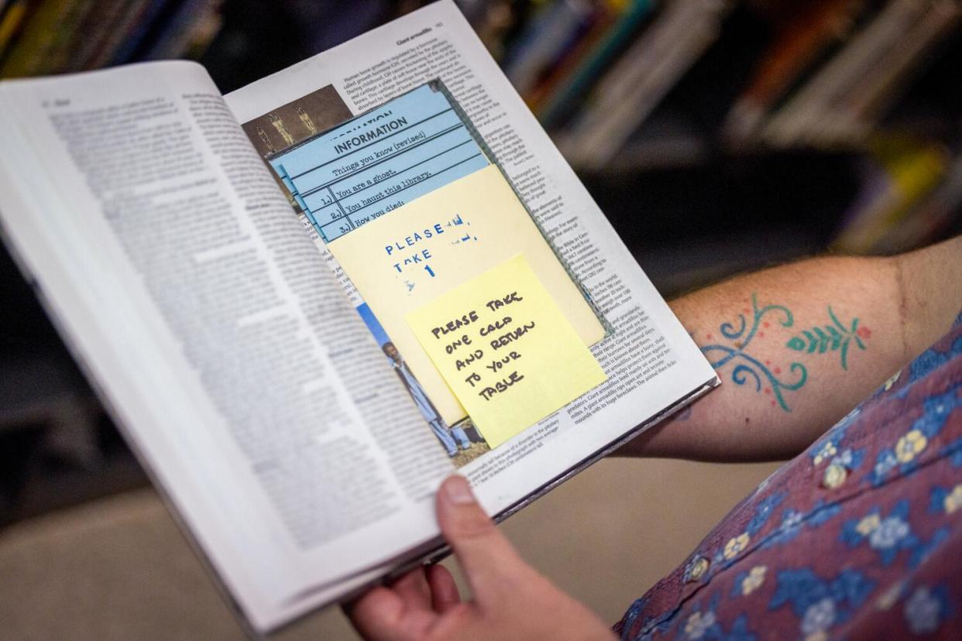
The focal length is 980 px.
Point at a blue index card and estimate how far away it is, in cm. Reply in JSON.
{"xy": [379, 162], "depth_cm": 52.3}
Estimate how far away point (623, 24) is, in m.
0.690
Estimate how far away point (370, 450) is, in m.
0.451
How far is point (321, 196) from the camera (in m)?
0.507
